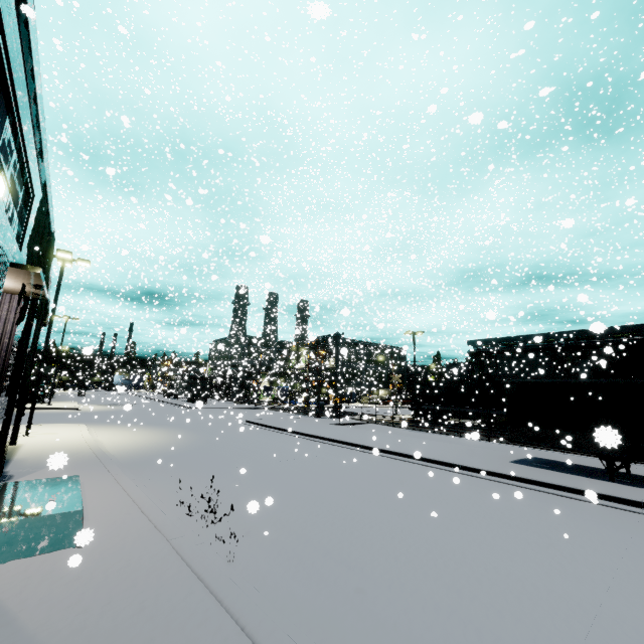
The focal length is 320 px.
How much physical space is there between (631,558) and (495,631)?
15.0 feet

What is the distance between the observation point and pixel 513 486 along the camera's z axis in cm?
1158

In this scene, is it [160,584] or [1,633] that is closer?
[1,633]

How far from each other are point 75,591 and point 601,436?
21.8ft

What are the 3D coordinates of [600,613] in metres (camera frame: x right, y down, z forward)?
(4.21, 4.41, 4.88)

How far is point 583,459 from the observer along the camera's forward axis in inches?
679

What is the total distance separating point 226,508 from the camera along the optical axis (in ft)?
27.7

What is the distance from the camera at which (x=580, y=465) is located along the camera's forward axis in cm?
1443

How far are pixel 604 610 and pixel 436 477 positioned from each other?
7.64 metres

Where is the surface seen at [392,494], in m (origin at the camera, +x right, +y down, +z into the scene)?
(2.23, 5.43, 10.14)

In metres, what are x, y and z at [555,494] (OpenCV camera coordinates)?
(7.79, 5.75, 10.73)

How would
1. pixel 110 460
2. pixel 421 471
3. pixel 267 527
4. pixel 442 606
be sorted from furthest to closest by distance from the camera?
pixel 421 471 → pixel 110 460 → pixel 267 527 → pixel 442 606

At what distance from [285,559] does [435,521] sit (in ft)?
13.6

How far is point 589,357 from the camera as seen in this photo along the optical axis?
36.1 metres

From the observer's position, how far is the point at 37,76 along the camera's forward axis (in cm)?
540

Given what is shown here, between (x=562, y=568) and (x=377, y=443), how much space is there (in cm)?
1247

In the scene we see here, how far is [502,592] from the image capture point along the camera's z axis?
530 cm

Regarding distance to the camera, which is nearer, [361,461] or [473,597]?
[473,597]

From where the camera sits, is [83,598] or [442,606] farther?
[442,606]

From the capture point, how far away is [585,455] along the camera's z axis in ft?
57.7

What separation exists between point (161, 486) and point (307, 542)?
577cm

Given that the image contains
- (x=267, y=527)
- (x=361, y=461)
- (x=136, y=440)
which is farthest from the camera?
(x=136, y=440)

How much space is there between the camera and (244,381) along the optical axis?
250ft
